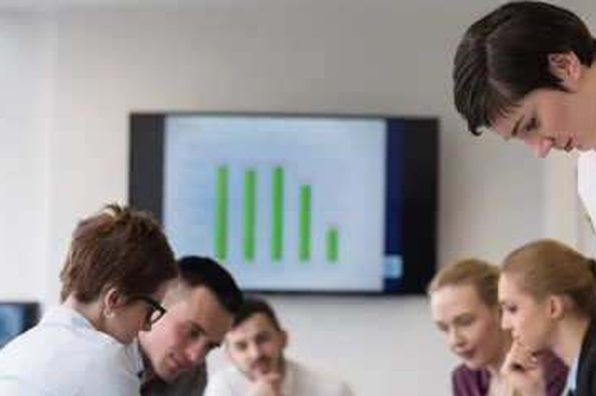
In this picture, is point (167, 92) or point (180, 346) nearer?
point (180, 346)

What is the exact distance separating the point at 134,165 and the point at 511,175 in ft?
5.27

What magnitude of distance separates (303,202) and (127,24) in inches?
42.8

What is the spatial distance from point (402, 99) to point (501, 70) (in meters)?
3.60

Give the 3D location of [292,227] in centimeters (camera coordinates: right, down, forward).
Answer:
(-2, 12, 506)

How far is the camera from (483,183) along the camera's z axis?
17.1 feet

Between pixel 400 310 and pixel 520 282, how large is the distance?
7.34 ft

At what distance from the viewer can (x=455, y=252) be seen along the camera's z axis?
5.15 metres

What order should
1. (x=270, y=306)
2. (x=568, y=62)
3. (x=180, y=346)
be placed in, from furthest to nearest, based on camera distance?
(x=270, y=306), (x=180, y=346), (x=568, y=62)

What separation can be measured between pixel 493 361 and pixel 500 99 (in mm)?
2051

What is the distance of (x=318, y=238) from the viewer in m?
5.06

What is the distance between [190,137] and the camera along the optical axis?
508 centimetres

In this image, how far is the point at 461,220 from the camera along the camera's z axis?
17.0 feet

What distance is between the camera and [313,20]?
17.2ft

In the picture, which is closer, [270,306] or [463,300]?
[463,300]

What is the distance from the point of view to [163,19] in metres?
5.25

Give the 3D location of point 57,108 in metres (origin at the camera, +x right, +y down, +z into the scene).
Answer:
(-1.02, -0.38, 5.18)

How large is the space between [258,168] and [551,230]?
4.16 feet

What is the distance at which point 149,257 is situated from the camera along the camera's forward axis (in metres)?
2.51

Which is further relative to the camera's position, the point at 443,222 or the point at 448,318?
the point at 443,222

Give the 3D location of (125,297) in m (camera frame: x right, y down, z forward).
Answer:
(-0.35, 0.20, 2.47)

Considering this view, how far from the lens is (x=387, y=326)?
202 inches

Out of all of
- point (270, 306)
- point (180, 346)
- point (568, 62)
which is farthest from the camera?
point (270, 306)
